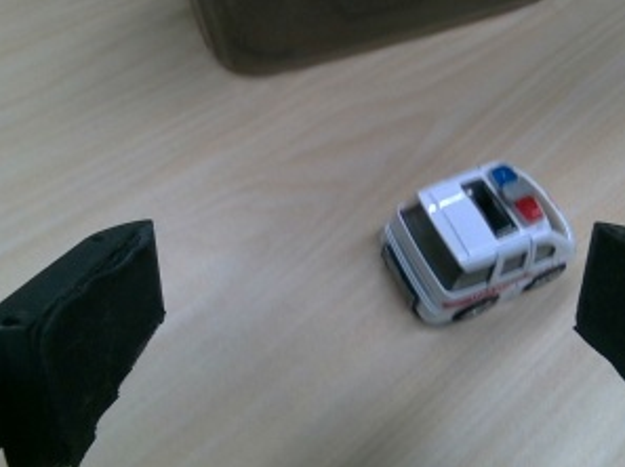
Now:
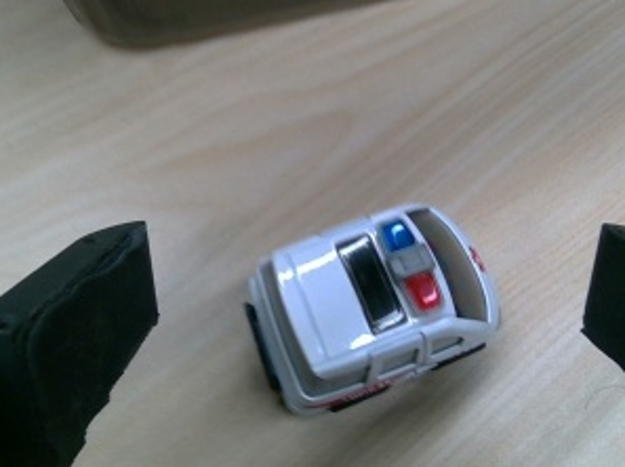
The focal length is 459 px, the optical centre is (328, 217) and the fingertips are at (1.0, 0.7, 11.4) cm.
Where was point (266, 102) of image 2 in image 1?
[365, 109]
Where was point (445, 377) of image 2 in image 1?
[530, 301]
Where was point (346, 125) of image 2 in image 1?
[429, 123]
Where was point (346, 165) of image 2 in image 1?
[433, 151]
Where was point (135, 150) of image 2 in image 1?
[271, 148]
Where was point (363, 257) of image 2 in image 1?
[482, 192]
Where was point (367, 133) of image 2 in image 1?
[446, 127]
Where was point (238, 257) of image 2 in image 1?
[364, 219]
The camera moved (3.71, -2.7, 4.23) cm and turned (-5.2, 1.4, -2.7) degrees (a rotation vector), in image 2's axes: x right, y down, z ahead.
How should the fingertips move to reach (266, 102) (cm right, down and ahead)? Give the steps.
In image 1: (365, 109)
Lens distortion: small
Without the rotation = (365, 109) rotated by (5.2, -1.4, 2.7) degrees = (361, 66)
Parallax in x = 361 - 266 = 95 px
Pixels from centre = 361 - 328 = 33 px
Depth = (focal length · move right - pixels from centre · move ahead) / parallax = (459 · 3.71 - 33 · 4.23) / 95 = (1702.89 - 139.59) / 95 = 1563.3 / 95 = 16.5 cm
Right of the camera = (x - centre x) · depth / focal length = (266 - 328) · 16.5 / 459 = -2.2 cm
Down from the camera = (y - centre y) · depth / focal length = (102 - 217) · 16.5 / 459 = -4.1 cm
Offset = (right, down, depth) - fingertips = (-2.2, -4.1, 16.5) - (1.0, 0.7, 11.4) = (-3.2, -4.8, 5.1) cm
Between the fingers? no
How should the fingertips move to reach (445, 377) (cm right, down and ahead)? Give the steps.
In image 1: (530, 301)
Lens distortion: small
Without the rotation = (530, 301) rotated by (5.2, -1.4, 2.7) degrees = (511, 267)
Parallax in y = 267 - 377 = -110 px
Pixels from centre = 267 - 217 = 50 px
Depth = (focal length · move down - pixels from centre · move ahead) / parallax = (459 · (-2.7) - 50 · 4.23) / (-110) = (-1239.3 - 211.5) / (-110) = -1450.8 / (-110) = 13.2 cm
Right of the camera = (x - centre x) · depth / focal length = (445 - 328) · 13.2 / 459 = 3.4 cm
Down from the camera = (y - centre y) · depth / focal length = (377 - 217) · 13.2 / 459 = 4.6 cm
Offset = (right, down, depth) - fingertips = (3.4, 4.6, 13.2) - (1.0, 0.7, 11.4) = (2.4, 3.9, 1.8) cm
Between the fingers? no
